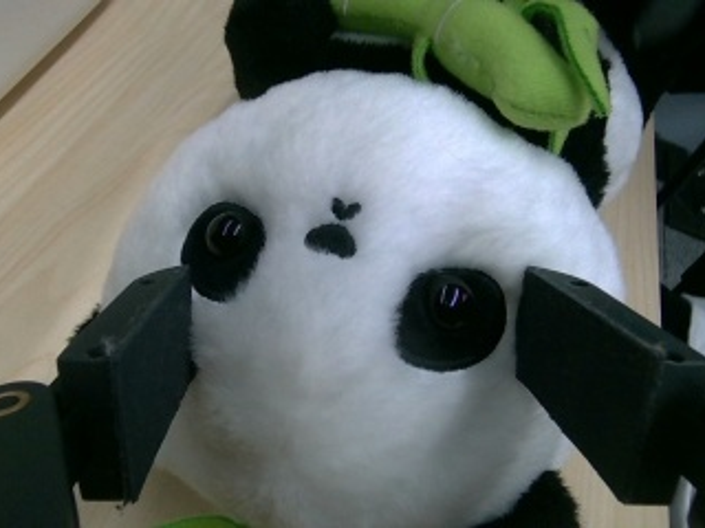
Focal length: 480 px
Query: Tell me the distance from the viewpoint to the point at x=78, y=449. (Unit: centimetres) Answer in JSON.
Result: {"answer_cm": 6}
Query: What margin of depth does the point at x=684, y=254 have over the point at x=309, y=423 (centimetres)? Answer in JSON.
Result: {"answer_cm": 111}
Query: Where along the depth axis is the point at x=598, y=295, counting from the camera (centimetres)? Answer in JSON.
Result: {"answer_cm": 8}
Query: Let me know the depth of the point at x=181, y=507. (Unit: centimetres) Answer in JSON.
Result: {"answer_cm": 15}
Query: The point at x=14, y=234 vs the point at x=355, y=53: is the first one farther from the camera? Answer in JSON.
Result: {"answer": true}
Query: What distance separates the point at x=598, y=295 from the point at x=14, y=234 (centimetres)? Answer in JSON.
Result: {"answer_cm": 21}
